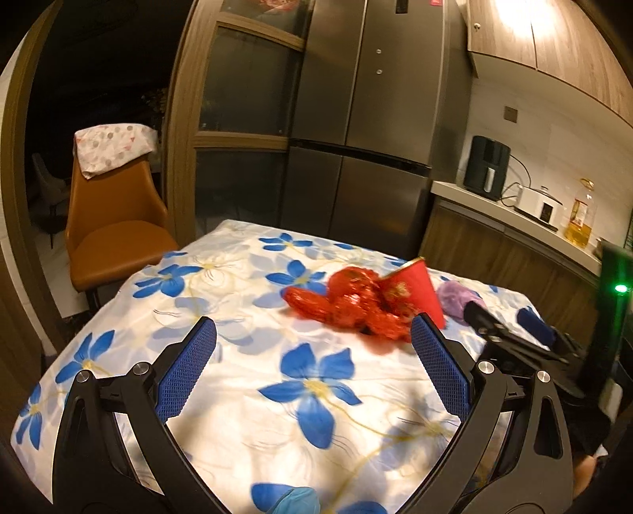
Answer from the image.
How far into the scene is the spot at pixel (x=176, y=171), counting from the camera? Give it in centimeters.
82.8 cm

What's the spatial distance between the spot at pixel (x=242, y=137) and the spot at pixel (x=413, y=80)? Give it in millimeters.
770 mm

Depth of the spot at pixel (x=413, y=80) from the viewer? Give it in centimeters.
64.8 cm

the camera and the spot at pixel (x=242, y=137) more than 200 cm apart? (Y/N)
N

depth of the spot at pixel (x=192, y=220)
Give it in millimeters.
972 mm

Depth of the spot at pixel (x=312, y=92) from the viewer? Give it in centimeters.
95.5 cm

